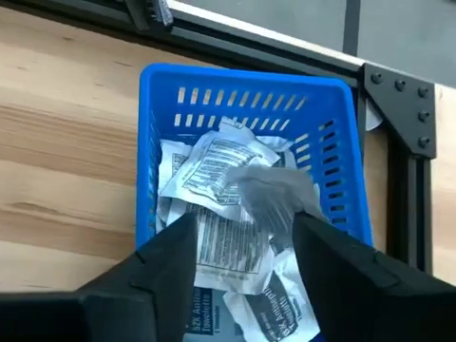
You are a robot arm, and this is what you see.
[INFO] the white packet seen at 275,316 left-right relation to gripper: right
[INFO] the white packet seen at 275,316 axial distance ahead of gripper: 1.8 centimeters
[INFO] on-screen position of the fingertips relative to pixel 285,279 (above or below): above
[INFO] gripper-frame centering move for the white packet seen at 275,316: 1.5 centimeters to the right / 6.1 centimeters down
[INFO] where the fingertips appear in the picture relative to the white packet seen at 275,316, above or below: above
